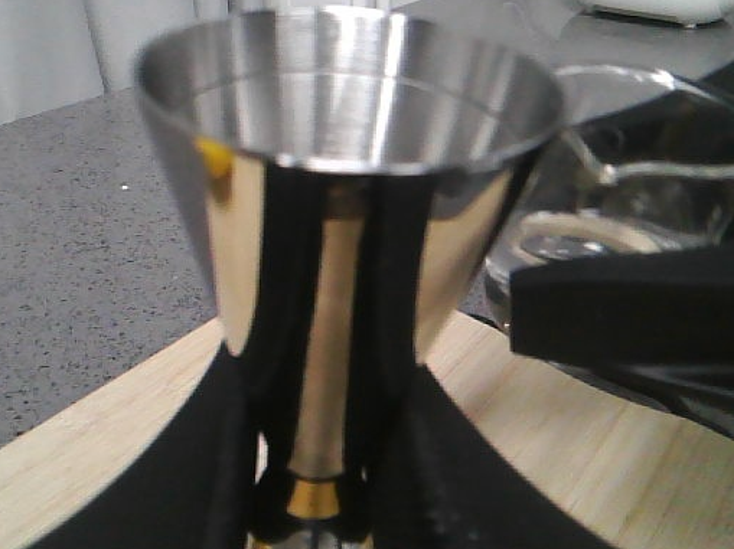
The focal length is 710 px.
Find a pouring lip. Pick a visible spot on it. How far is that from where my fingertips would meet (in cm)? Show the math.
Where the fingertips would meet: at (317, 386), depth ~ 11.6 cm
Pouring lip: at (496, 159), depth ~ 6.2 cm
Ahead = object depth - fingertip depth = 6.2 - 11.6 = -5.4 cm
Right of the fingertips ~ 1.6 cm
Down from the fingertips ~ -3.5 cm
Total distance = sqrt(ahead**2 + right**2 + down**2) = sqrt((-5.4)**2 + 1.6**2 + (-3.5)**2) = 6.6 cm
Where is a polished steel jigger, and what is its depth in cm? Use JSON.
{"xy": [345, 149], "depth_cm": 10.7}
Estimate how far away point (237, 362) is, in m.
0.085
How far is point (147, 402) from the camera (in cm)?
27.3
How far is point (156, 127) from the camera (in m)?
0.071
